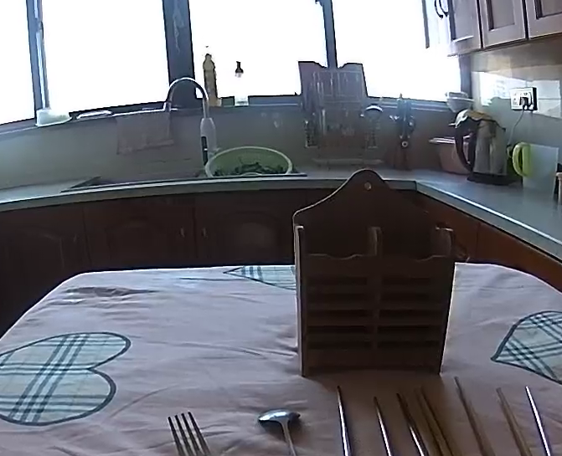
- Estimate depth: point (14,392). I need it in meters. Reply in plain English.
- It's 0.427 m away.
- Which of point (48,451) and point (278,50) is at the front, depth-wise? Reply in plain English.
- Point (48,451), I think.
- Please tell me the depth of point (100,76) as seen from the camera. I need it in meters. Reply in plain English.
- Somewhere near 2.198 m.
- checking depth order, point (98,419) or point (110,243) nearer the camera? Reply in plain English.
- Closer: point (98,419)
